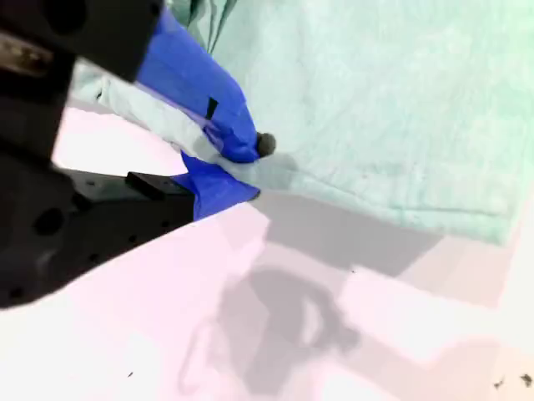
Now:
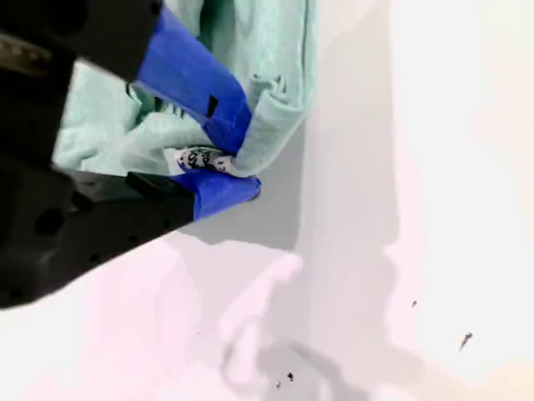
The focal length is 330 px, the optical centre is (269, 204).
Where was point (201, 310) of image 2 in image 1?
[341, 271]
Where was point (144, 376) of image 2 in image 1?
[218, 331]
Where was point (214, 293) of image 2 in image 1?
[370, 253]
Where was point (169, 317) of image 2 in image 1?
[282, 266]
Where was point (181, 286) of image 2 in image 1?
[315, 228]
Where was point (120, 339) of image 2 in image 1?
[193, 273]
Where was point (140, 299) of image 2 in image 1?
[239, 229]
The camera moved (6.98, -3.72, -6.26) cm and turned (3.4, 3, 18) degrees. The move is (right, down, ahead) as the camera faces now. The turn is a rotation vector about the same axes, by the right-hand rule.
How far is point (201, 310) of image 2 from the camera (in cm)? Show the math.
Match in image 1: (341, 271)
Lens distortion: small
With the camera's turn undone = (341, 271) rotated by (-3.4, -3, -18) degrees = (344, 267)
Shift in x = 344 - 201 = 143 px
Pixels from centre = 344 - 269 = 75 px
Depth = (focal length * move right - pixels from centre * move ahead) / shift = (330 * 6.98 - 75 * (-6.26)) / 143 = (2303.4 - (-469.5)) / 143 = 2772.9 / 143 = 19.4 cm
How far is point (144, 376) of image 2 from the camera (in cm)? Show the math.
Match in image 1: (218, 331)
Lens distortion: small
With the camera's turn undone = (218, 331) rotated by (-3.4, -3, -18) degrees = (245, 367)
Shift in x = 245 - 144 = 101 px
Pixels from centre = 245 - 269 = -24 px
Depth = (focal length * move right - pixels from centre * move ahead) / shift = (330 * 6.98 - (-24) * (-6.26)) / 101 = (2303.4 - 150.24) / 101 = 2153.16 / 101 = 21.3 cm
